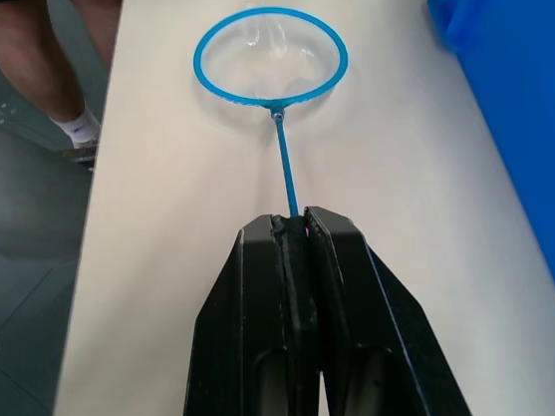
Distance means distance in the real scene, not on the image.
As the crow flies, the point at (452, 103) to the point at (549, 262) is 3 inches.
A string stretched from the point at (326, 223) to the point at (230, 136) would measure 4 inches.
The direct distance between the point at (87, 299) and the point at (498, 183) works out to 7 inches.
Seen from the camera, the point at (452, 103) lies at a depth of 7 inches.
